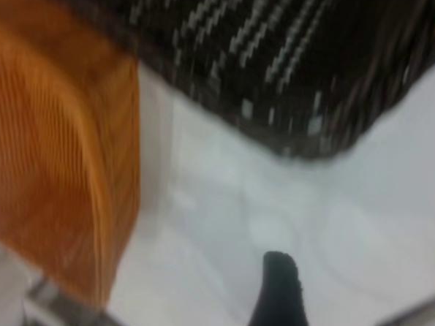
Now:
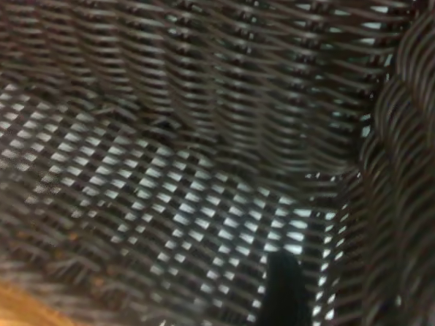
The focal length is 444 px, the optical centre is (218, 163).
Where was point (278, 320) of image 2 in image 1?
on the gripper
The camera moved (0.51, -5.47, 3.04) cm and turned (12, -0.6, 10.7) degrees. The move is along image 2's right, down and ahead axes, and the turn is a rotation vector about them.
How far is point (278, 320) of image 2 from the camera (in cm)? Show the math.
Match in image 1: it moves with the camera, so can't triangulate
Depth ~ 9.0 cm
